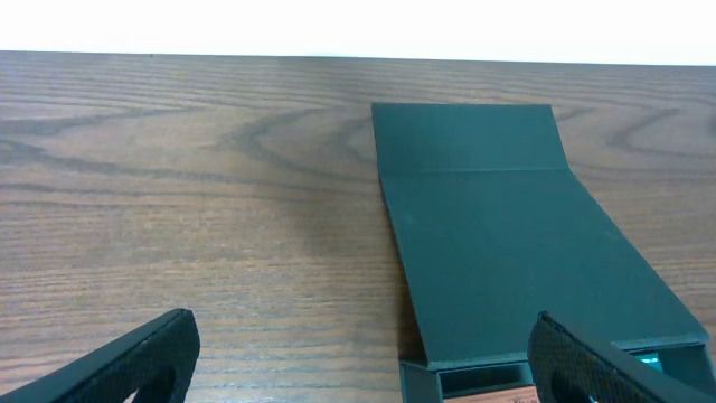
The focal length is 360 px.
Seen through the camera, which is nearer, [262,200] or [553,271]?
[553,271]

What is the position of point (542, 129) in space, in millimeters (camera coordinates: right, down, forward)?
(195, -78, 390)

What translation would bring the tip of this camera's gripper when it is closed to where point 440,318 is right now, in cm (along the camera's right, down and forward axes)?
(5.3, 4.3, 14.3)

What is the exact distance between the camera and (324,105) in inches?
14.32

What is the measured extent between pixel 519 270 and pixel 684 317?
11.3 centimetres

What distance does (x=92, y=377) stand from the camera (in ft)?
0.199

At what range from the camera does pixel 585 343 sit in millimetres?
74

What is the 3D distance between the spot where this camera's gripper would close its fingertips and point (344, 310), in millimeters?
212

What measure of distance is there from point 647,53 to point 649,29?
0.039 meters

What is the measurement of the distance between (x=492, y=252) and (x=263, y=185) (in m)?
0.203

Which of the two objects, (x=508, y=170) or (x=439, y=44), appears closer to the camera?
(x=508, y=170)

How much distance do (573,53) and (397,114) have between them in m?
0.233

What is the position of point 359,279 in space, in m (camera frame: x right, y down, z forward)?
(-0.001, 0.066, 0.309)

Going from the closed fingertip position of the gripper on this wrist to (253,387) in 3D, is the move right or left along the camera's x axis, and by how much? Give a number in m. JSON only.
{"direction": "left", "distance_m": 0.080}

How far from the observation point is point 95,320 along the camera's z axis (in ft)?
0.892

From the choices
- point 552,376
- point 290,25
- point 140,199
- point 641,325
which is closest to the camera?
point 552,376

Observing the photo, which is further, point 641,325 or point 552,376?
point 641,325

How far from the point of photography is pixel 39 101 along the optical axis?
32.5 cm

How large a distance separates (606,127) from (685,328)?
0.239 meters

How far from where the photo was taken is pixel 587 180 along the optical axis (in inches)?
14.79

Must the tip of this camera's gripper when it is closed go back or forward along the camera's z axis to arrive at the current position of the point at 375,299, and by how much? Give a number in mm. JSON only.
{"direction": "forward", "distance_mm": 210}

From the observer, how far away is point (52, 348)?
262 millimetres

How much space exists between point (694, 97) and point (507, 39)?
254 millimetres

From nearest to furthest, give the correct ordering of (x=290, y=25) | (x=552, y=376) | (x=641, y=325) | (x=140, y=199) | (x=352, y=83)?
(x=552, y=376)
(x=641, y=325)
(x=140, y=199)
(x=290, y=25)
(x=352, y=83)

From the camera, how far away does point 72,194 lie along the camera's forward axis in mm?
301

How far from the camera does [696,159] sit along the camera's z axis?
0.405m

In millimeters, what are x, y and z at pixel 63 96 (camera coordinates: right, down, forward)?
(-273, -96, 329)
